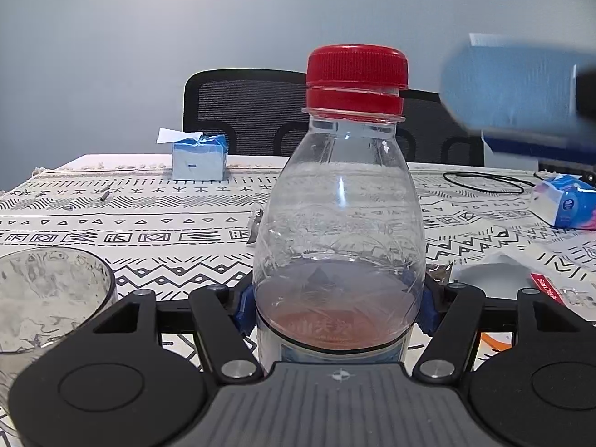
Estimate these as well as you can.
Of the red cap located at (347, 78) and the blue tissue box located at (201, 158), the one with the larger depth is the blue tissue box.
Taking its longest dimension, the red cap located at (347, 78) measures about 0.030 m.
